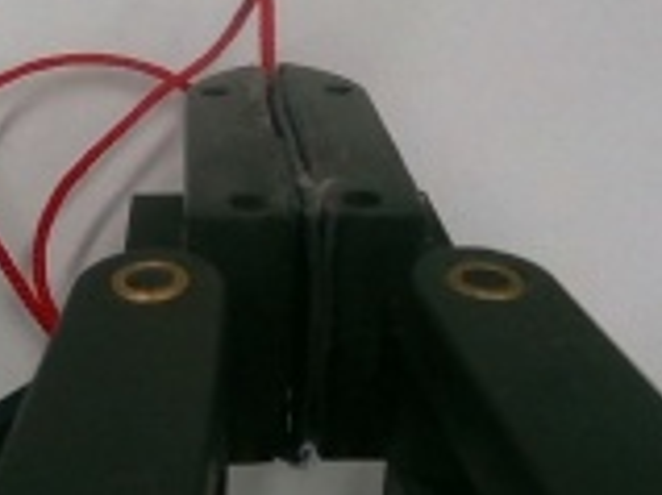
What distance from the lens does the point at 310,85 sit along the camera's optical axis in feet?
0.347

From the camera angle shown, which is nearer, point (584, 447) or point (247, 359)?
point (584, 447)

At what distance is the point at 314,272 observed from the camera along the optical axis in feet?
0.281

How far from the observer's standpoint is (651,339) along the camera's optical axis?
115 millimetres

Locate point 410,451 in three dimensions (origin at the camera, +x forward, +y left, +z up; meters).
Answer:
(0.086, -0.007, -0.019)

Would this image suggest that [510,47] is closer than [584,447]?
No

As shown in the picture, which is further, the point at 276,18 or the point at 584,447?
the point at 276,18

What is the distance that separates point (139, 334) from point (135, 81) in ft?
0.197

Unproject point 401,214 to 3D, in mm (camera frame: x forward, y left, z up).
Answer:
(85, -6, 3)

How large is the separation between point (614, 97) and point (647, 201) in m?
0.016

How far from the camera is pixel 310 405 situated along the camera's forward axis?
0.294 ft

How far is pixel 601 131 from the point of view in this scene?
0.410 feet

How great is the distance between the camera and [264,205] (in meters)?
0.085

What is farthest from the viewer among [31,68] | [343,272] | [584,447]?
[31,68]

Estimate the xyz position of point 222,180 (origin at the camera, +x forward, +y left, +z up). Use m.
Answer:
(0.088, 0.011, 0.007)

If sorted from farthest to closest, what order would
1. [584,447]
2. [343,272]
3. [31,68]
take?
[31,68] → [343,272] → [584,447]

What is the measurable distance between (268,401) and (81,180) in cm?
4.4

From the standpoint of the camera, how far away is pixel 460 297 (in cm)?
7.7

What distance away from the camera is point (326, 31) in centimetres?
12.7

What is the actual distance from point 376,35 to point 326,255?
53mm

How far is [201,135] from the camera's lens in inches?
3.77

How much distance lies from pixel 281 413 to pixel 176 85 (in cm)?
5.3
